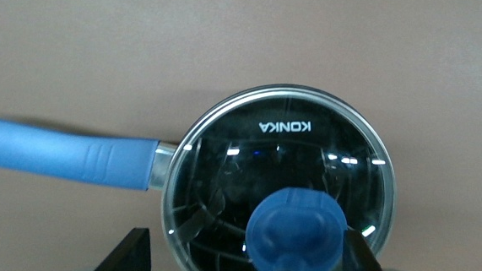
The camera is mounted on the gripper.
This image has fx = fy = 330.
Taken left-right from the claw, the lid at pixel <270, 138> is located 1 cm right.
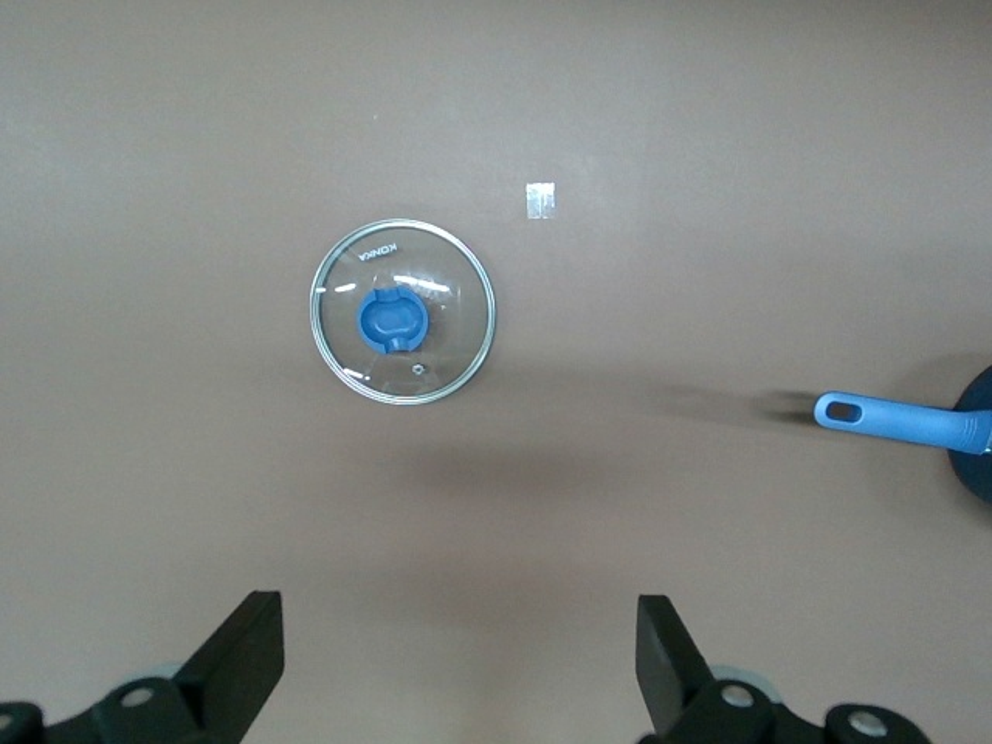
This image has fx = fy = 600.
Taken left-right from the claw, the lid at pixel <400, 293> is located 7 cm left.
